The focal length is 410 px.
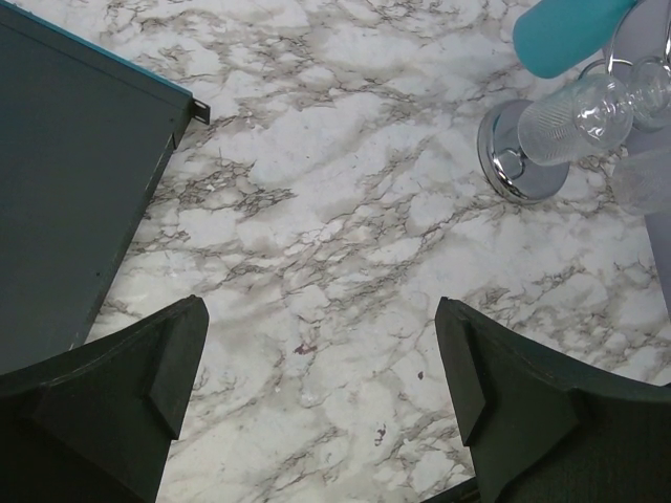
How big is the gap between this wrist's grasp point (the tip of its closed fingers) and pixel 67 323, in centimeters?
29.1

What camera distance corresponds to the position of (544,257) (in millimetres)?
571

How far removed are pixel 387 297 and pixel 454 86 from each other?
300 millimetres

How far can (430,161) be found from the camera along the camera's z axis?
52.4 cm

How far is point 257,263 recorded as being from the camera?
439mm

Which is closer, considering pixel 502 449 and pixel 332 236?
pixel 502 449

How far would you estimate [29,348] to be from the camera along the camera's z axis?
32.7 centimetres

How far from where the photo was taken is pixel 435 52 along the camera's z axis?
54.5 cm

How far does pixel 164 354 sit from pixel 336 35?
48.9cm

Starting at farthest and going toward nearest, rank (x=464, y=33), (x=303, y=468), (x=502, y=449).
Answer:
1. (x=464, y=33)
2. (x=303, y=468)
3. (x=502, y=449)

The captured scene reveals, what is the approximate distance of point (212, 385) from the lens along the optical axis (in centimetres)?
41.2

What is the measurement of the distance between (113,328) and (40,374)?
35.0 cm

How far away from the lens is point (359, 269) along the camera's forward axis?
477 mm

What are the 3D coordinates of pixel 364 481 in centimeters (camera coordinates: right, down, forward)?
(2.8, 25.0, 45.4)

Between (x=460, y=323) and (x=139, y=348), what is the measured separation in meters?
0.089

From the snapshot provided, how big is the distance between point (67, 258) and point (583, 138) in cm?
45.4

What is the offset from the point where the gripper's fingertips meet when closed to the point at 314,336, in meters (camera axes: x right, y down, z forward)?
(-0.021, 0.069, 0.302)

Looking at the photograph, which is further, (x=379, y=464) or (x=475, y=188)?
(x=475, y=188)

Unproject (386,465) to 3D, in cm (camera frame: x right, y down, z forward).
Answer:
(5.4, 23.8, 46.4)

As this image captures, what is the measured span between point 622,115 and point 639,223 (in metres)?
0.385

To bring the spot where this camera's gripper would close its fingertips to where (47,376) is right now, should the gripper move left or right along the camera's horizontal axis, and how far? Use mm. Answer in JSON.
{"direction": "left", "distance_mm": 48}

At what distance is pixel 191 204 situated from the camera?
0.423 meters

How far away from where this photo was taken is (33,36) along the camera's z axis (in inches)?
13.82

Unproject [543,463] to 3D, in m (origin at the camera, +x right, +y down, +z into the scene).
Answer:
(0.038, 0.039, 0.076)

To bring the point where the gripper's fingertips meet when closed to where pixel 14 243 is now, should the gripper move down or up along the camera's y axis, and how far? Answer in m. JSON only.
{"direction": "up", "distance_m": 0.029}

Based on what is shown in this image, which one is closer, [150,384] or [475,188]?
[150,384]

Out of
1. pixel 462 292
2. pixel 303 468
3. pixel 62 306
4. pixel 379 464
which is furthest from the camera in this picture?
pixel 462 292
